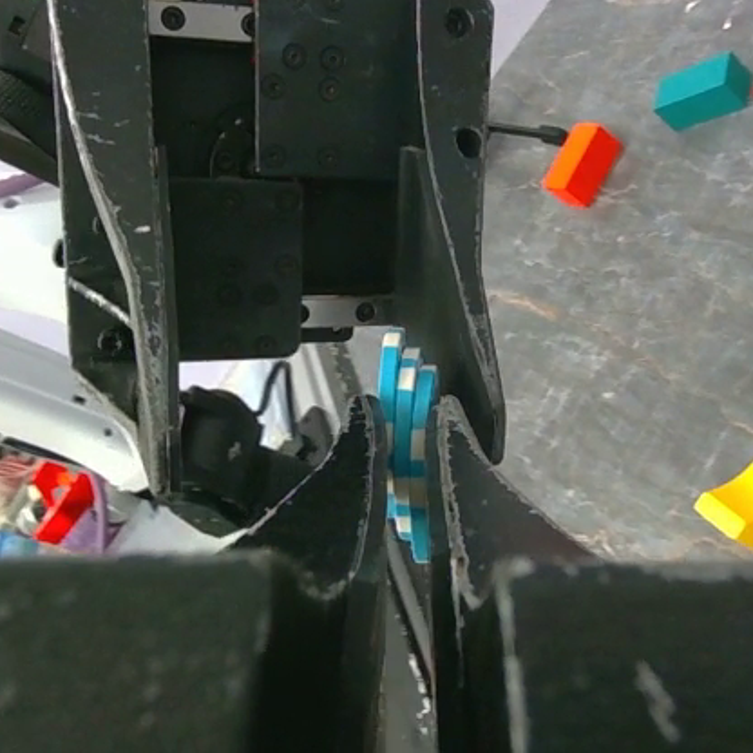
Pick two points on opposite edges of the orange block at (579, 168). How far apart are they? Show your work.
Actual size ≈ 5.6 cm
Edges: (562, 200), (603, 128)
Size in the image = √((603 - 562)² + (200 - 128)²) = 83 px
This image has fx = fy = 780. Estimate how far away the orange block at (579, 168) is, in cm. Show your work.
Distance from the camera = focal length · actual size / size in the image = 780 · 5.6 / 83 = 52.6 cm
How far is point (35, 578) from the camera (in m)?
0.03
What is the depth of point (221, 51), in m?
0.21
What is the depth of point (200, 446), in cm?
51.9
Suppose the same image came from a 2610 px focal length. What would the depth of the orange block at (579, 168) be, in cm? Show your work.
Distance from the camera = focal length · actual size / size in the image = 2610 · 5.6 / 83 = 176.1 cm
